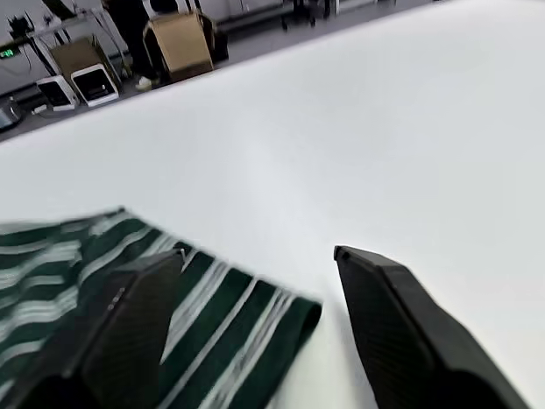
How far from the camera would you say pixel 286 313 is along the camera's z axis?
0.344ft

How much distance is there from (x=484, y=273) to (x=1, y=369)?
0.722ft

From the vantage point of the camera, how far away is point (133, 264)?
75 mm

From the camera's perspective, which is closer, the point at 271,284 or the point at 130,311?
the point at 130,311

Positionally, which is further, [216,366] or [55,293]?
[55,293]

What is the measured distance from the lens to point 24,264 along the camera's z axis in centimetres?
15.8

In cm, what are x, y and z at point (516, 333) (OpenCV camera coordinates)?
(8.7, 4.6, 9.2)

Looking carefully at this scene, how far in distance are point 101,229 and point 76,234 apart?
0.017 metres

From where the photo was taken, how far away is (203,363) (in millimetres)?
97

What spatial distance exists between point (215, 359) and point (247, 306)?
2.3 cm

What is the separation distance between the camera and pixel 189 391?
0.090 metres

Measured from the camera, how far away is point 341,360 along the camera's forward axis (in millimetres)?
91

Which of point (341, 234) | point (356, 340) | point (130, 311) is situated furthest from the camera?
point (341, 234)

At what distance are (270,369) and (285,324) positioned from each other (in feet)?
0.055

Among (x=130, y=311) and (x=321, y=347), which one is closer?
(x=130, y=311)

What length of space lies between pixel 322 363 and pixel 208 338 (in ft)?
0.150

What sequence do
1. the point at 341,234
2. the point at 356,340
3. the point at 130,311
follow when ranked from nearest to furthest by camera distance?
1. the point at 130,311
2. the point at 356,340
3. the point at 341,234

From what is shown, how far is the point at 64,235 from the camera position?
0.172 metres

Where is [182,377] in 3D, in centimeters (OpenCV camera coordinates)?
(-3.4, 6.5, 9.4)

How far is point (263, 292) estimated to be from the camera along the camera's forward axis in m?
0.115

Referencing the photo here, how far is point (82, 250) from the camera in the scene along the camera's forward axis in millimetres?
157

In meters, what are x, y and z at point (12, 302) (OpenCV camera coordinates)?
(-0.143, 0.054, 0.138)

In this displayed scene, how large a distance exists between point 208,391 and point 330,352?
4.6cm
